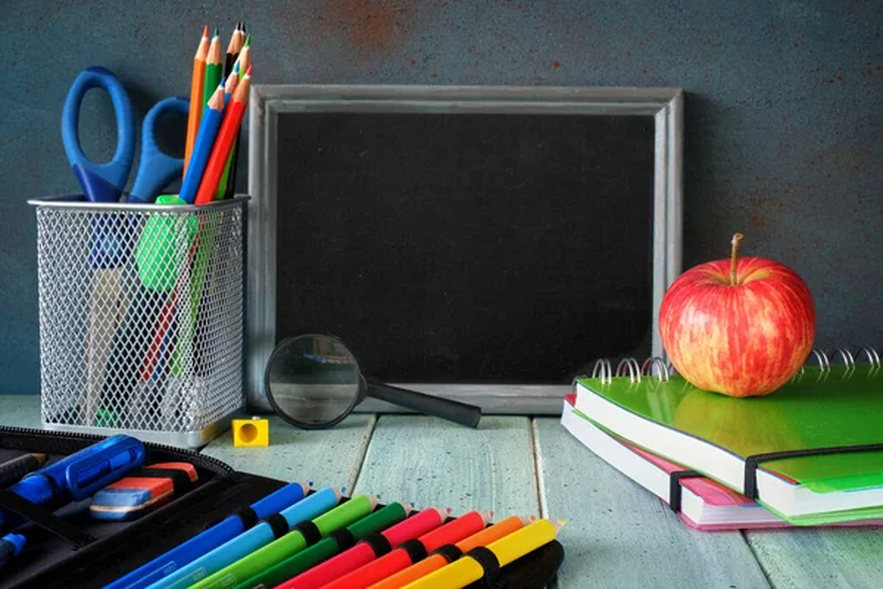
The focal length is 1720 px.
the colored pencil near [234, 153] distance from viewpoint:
76 centimeters.
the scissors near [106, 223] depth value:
74 centimeters.
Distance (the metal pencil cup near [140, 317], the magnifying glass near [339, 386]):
9 centimeters.
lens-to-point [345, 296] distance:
79 centimeters.
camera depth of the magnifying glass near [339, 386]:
76 centimeters.
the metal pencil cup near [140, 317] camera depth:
74 centimeters.
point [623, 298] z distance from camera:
79 centimeters.
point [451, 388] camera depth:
79 centimeters.
